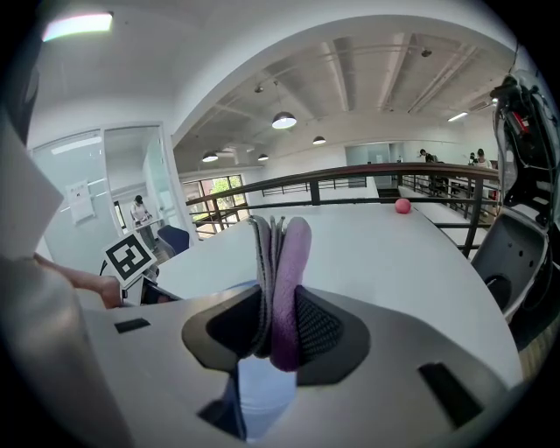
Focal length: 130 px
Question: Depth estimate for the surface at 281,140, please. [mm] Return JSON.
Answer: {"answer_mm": 5820}

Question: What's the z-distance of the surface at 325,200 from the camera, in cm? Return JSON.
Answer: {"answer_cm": 97}

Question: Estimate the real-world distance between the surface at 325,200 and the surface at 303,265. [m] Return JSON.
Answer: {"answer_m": 0.94}

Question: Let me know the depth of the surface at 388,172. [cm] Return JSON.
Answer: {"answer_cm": 68}

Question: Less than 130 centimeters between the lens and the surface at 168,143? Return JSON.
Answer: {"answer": false}

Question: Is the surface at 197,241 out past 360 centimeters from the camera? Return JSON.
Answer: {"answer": false}

